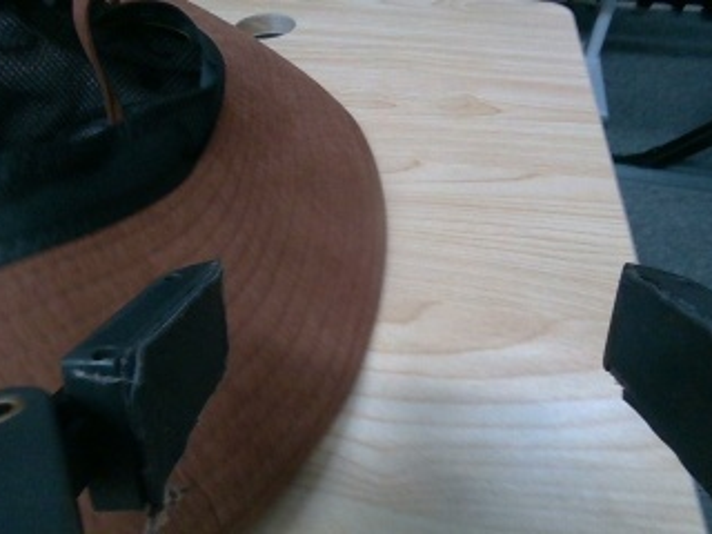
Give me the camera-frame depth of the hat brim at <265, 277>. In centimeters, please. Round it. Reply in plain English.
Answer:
Looking through the camera, the hat brim at <265, 277> is about 19 cm away.
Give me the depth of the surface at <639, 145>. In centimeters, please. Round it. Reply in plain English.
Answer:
Looking through the camera, the surface at <639, 145> is about 127 cm away.
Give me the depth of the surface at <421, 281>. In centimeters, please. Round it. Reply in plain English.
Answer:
Looking through the camera, the surface at <421, 281> is about 22 cm away.
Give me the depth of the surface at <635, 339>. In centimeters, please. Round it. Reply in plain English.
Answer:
Looking through the camera, the surface at <635, 339> is about 9 cm away.
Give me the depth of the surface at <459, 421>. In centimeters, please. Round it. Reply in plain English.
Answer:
Looking through the camera, the surface at <459, 421> is about 17 cm away.
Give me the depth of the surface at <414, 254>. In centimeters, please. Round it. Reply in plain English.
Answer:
Looking through the camera, the surface at <414, 254> is about 23 cm away.
